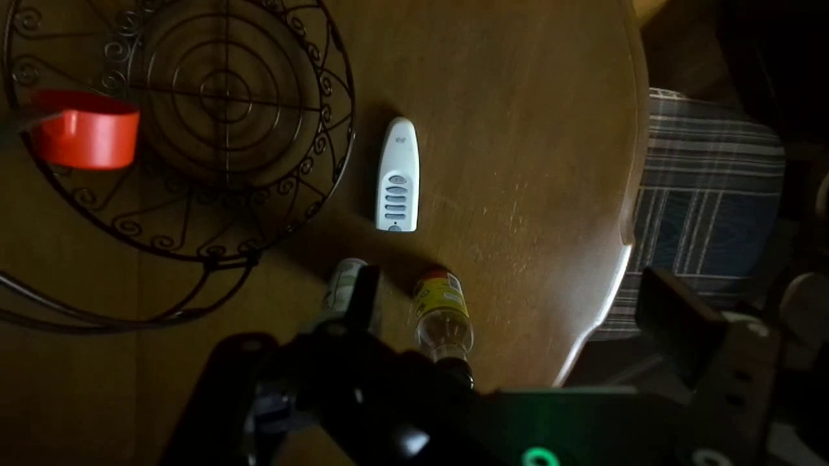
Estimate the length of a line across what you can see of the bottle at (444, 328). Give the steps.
Real span ≈ 5.7 cm
Endpoints: (417, 331), (471, 326)
Span in pixels = √((471 - 417)² + (331 - 326)²) = 54 px
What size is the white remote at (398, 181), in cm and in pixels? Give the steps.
Real span ≈ 13.2 cm
Endpoints: (395, 231), (403, 117)
Span in pixels = √((403 - 395)² + (231 - 117)²) = 114 px
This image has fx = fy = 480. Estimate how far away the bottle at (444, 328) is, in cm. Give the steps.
Depth = focal length × real span / span in pixels = 480 × 5.7 / 54 = 50.7 cm
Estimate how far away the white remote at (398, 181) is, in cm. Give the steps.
Depth = focal length × real span / span in pixels = 480 × 13.2 / 114 = 55.6 cm
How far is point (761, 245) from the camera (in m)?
0.932
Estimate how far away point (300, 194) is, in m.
0.549
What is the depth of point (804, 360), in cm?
11.3
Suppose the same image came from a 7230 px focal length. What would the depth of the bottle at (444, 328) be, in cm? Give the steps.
Depth = focal length × real span / span in pixels = 7230 × 5.7 / 54 = 763.2 cm
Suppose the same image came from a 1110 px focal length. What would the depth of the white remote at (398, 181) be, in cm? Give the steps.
Depth = focal length × real span / span in pixels = 1110 × 13.2 / 114 = 128.5 cm
